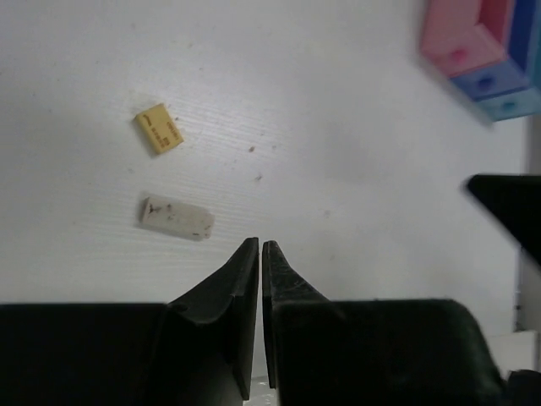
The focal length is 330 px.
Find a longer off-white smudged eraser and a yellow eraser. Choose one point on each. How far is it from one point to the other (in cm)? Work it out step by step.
Longer off-white smudged eraser: at (175, 217), depth ≈ 25.2 cm
Yellow eraser: at (156, 123), depth ≈ 24.1 cm
Gap across the image ≈ 7.0 cm
Depth gap = 25.2 − 24.1 = 1.1 cm
Distance = √(gap across the image² + depth gap²) = √(7.0² + 1.1²) = 7.1 cm
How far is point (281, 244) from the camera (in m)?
0.315
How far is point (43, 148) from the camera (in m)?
0.214
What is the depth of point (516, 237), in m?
0.221
